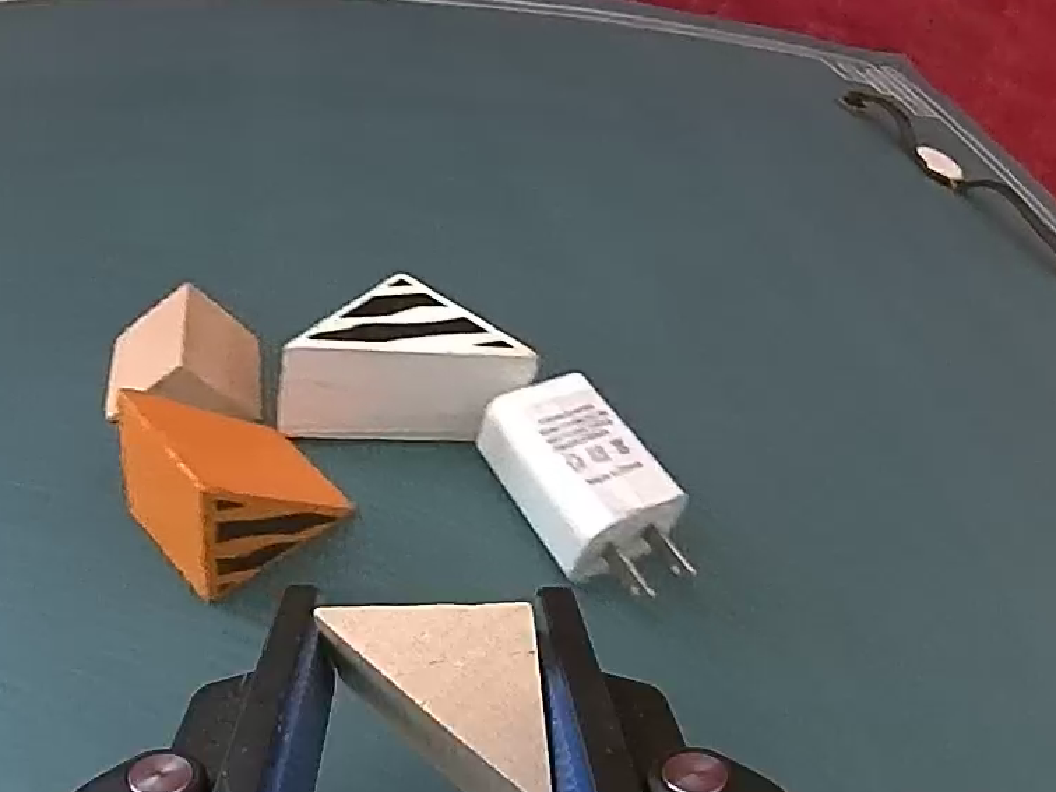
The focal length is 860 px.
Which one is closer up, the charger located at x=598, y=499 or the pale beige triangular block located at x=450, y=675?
pale beige triangular block
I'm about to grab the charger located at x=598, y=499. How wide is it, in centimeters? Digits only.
3.2
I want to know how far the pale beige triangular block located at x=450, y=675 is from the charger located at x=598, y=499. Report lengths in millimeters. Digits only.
89
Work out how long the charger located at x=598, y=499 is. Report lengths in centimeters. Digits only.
4.9
